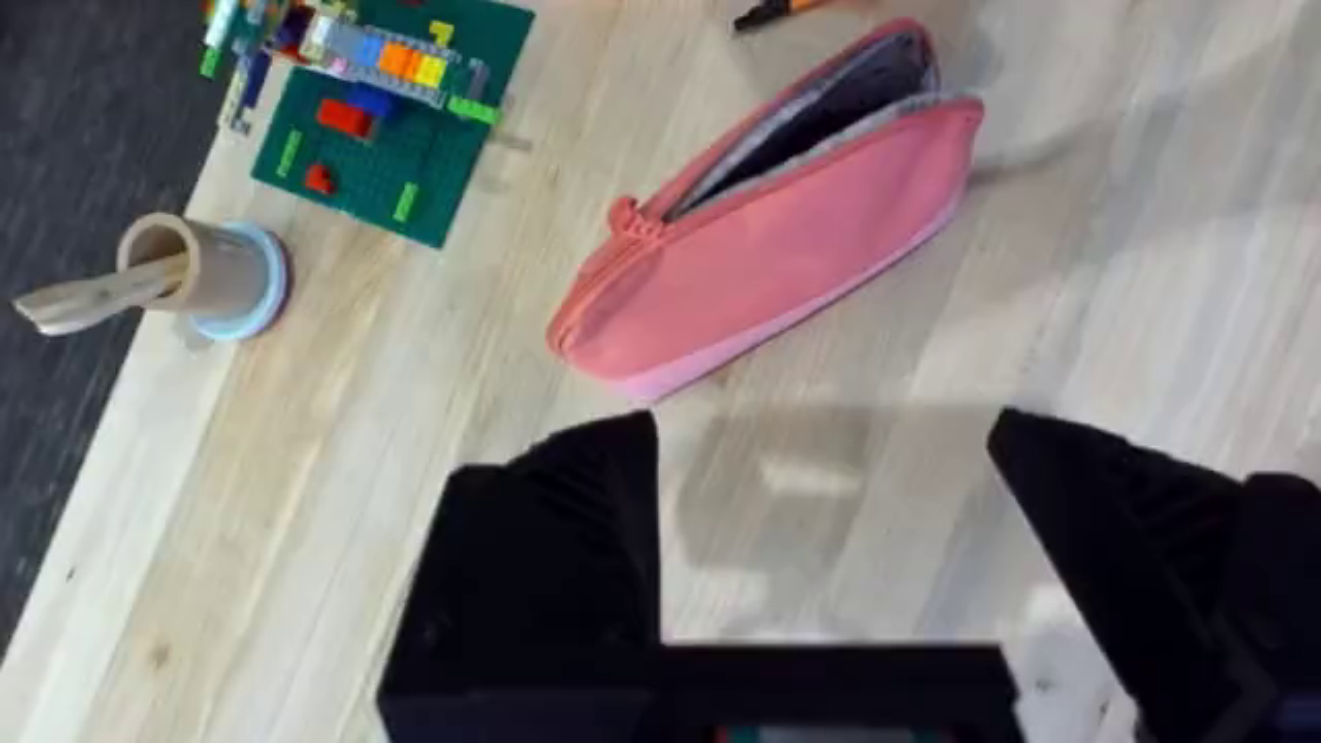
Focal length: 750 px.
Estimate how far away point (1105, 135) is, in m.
0.380
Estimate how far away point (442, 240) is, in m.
0.471
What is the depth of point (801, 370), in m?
0.408
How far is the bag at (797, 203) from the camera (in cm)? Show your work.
Physical span ≈ 21.7 cm
Edges: (564, 358), (961, 95)
Span in pixels = √((961 - 564)² + (358 - 95)²) = 476 px
Depth = focal length · physical span / span in pixels = 750 · 21.7 / 476 = 34.2 cm
